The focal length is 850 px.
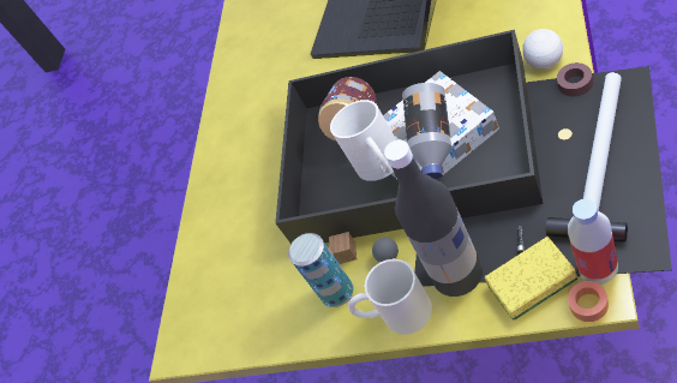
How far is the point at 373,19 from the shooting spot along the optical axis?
1609mm

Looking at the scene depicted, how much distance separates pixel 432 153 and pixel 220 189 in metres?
0.43

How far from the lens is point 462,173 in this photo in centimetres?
133.8

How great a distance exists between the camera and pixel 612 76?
1314mm

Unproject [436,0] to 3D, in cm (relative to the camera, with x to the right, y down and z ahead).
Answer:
(18.4, -36.1, 159.5)

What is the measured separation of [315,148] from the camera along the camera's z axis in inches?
58.32

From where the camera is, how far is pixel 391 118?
1.40m

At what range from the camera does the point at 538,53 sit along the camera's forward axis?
4.468ft

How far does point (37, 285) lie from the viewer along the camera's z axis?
2.66 metres

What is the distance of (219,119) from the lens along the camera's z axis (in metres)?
1.62

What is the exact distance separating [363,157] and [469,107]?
0.665 ft

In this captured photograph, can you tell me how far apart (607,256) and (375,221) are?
36.3 cm

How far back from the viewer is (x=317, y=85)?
149.6 centimetres

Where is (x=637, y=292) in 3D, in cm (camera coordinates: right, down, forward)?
(69.7, 23.5, 195.5)

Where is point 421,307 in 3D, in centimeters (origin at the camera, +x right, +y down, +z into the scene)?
(11.6, 16.2, 118.9)
